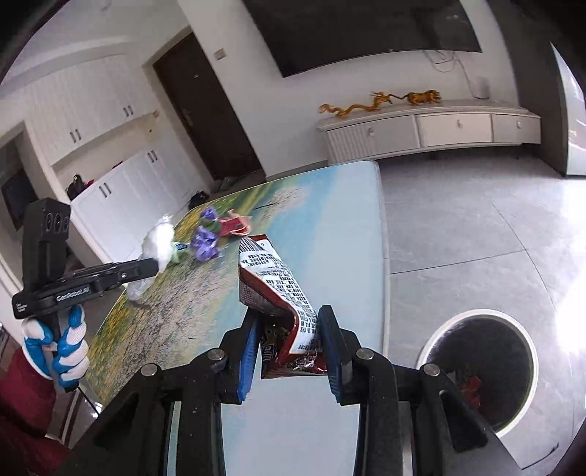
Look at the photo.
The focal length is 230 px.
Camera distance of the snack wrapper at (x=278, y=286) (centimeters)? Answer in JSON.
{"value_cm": 10.4}
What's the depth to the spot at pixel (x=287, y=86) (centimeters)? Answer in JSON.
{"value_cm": 127.3}
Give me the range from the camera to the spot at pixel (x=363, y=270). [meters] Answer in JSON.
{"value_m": 0.230}
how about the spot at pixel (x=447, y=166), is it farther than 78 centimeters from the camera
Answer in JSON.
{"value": true}
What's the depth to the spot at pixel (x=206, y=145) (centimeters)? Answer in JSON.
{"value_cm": 237.2}
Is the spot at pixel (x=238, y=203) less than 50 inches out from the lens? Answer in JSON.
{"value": true}
